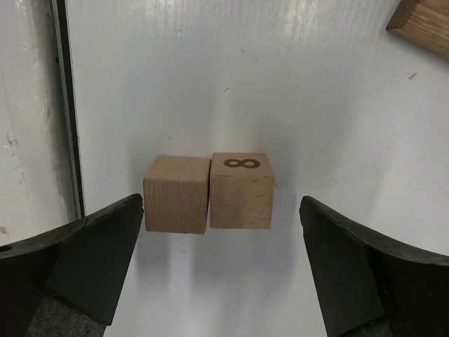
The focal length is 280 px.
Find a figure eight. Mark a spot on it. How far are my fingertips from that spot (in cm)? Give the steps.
Where the fingertips would meet: at (220, 201), depth ~ 14.9 cm
Figure eight: at (243, 192), depth ~ 12.7 cm
Forward = object depth - fingertip depth = 12.7 - 14.9 = -2.2 cm
Right of the fingertips ~ 1.1 cm
Down from the fingertips ~ -0.7 cm
Distance = sqrt(forward**2 + right**2 + down**2) = sqrt((-2.2)**2 + 1.1**2 + (-0.7)**2) = 2.6 cm
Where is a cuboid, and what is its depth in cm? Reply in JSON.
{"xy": [421, 24], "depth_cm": 11.4}
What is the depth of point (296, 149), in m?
0.150
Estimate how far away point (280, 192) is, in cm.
16.0
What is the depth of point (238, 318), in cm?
20.1
